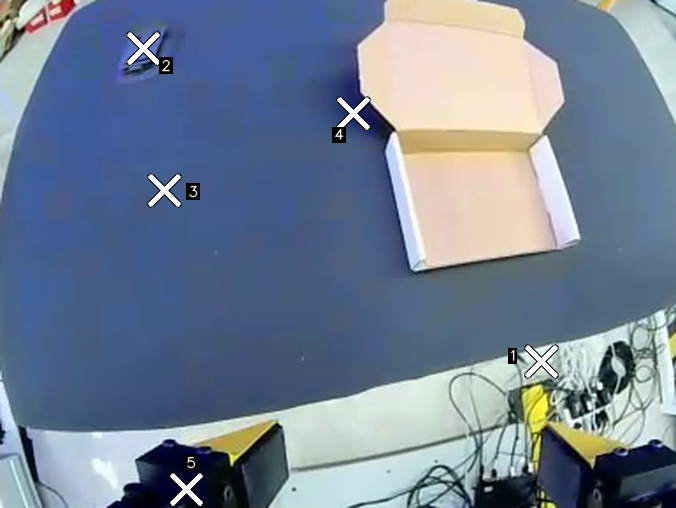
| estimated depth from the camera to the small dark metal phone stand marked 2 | 40.8cm |
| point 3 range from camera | 37.7cm |
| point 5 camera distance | 7.2cm |
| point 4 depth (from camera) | 41.5cm |
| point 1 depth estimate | 108.8cm |
